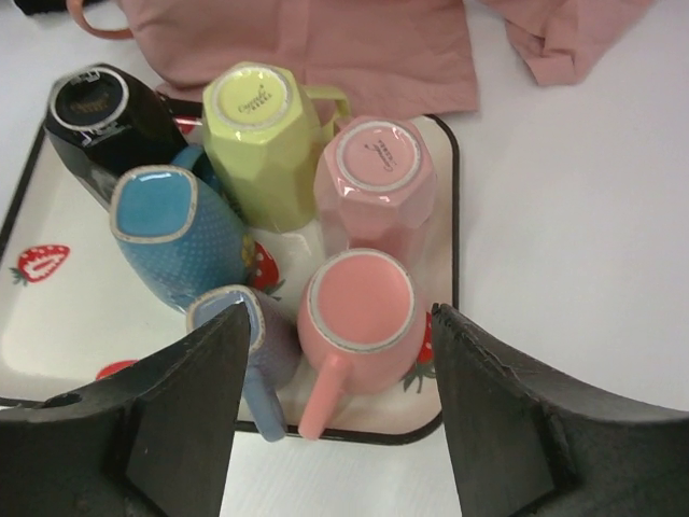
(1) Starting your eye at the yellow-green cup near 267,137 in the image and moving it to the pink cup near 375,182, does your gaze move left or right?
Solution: right
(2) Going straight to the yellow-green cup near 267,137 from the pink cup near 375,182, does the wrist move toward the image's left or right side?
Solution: left
